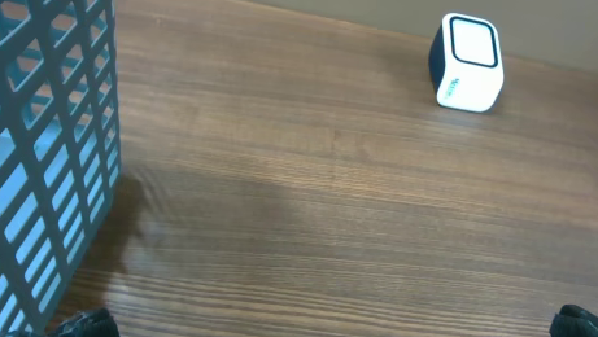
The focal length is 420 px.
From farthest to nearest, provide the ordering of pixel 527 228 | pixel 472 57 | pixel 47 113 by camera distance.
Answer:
pixel 472 57, pixel 527 228, pixel 47 113

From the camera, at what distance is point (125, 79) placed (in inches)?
20.67

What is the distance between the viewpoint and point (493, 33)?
1.952ft

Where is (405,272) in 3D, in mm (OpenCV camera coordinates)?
(104, 102, 399)

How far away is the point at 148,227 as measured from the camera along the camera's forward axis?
39.3 cm

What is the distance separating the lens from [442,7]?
2.244 ft

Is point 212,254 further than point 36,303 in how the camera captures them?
Yes

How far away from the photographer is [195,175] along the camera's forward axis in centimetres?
44.0

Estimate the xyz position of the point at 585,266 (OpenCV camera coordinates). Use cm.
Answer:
(32.1, 11.0, 43.7)

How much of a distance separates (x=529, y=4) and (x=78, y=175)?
70.5 cm

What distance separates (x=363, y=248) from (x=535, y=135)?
35.3 cm

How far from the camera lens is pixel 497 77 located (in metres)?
0.56

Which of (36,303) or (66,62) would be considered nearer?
(66,62)

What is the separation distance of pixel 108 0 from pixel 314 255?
260 mm

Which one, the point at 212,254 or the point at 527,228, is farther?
the point at 527,228

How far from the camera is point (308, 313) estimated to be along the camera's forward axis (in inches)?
14.11

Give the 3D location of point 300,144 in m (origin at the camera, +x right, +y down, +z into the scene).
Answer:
(0.003, -0.028, 0.496)

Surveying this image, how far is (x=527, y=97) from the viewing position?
0.65 m

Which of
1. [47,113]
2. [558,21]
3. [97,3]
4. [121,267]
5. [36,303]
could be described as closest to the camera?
[47,113]

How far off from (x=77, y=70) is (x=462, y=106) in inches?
19.58

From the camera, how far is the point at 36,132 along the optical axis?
0.22 metres

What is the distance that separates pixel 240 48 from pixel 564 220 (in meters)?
0.48

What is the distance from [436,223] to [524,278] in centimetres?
10.6
